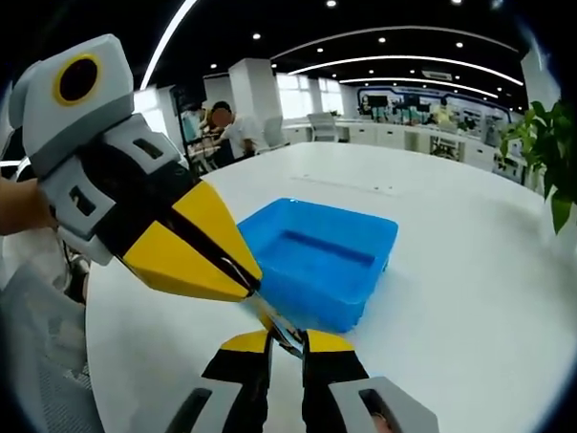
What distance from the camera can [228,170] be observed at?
0.769 metres

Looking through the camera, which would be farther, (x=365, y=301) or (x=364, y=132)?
(x=364, y=132)

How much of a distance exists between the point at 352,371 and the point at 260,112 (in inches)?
158.00

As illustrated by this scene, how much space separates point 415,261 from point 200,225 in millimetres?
240

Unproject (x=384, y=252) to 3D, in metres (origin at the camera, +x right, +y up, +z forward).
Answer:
(0.083, -0.030, 0.159)

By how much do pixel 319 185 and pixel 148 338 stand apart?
435 mm

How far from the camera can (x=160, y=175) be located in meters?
0.077

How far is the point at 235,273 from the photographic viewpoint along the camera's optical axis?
7.2cm

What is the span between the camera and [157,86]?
9.666 feet

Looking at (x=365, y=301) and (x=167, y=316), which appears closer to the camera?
(x=365, y=301)

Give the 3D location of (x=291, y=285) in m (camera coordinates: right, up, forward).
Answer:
(0.003, -0.057, 0.160)

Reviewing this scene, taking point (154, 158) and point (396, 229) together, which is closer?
point (154, 158)

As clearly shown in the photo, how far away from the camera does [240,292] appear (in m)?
0.067

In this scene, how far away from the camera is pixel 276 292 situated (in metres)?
0.184

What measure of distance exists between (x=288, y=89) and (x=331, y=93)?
142.9 cm

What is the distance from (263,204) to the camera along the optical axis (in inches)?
16.30

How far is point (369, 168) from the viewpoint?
1.812 ft

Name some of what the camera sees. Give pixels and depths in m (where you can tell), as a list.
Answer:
- thin metal tweezers [275, 320]: 0.081 m
- white desk [483, 276]
- blue container [323, 250]: 0.250 m
